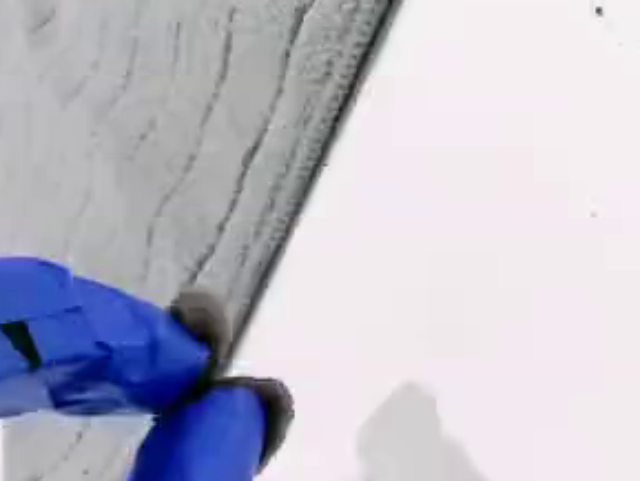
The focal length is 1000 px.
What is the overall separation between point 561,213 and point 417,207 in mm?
29

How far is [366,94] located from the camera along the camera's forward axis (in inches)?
6.27

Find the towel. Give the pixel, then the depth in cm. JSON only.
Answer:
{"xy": [164, 23], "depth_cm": 22.7}

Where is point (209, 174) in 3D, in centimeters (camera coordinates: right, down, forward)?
(-2.2, -1.3, 19.8)

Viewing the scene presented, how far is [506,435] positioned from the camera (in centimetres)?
12.3

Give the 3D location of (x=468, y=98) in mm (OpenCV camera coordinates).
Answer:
(20, -19, 138)

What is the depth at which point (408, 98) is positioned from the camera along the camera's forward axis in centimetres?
14.9

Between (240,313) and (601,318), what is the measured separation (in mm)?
85

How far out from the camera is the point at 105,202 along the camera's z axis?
9.70 inches

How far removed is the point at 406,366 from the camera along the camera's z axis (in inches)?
5.56

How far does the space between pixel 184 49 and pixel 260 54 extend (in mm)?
36

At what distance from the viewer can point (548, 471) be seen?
0.116 m

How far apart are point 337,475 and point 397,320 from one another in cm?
2.7

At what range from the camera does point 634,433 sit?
0.107 meters

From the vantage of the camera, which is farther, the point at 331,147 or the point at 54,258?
the point at 54,258

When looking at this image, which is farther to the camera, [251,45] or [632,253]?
[251,45]

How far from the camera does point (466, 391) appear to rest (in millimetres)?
130

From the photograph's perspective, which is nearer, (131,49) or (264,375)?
(264,375)
